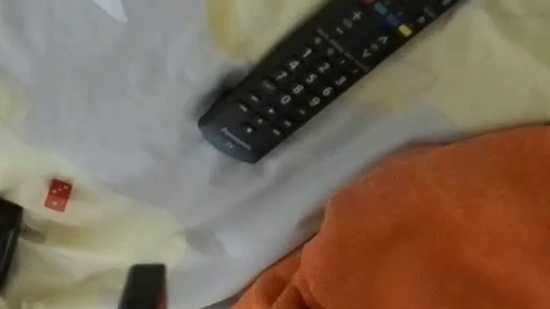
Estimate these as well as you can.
Q1. Estimate, in the real 3D scene, the distance from pixel (418, 3) to pixel (195, 86).
a: 15 centimeters
b: 31 centimeters
A1. a

Q2. How distant is pixel (36, 71) from pixel (517, 100)?
a: 21 centimeters
b: 15 centimeters
c: 30 centimeters
A2. c

Q3. Check whether the distance from the camera to pixel (203, 44) is below 30 centimeters.
a: No
b: Yes
A3. a

Q4. Give an estimate of the distance between pixel (391, 7) and pixel (203, 44).
a: 19 centimeters
b: 5 centimeters
c: 7 centimeters
d: 12 centimeters
A4. d

Q5. How far does the camera sit from pixel (391, 7)?
a: 12 centimeters
b: 23 centimeters
c: 43 centimeters
A5. c

Q6. Checking: how far is pixel (418, 3) from my camera right now?
a: 75 centimeters
b: 43 centimeters
A6. b

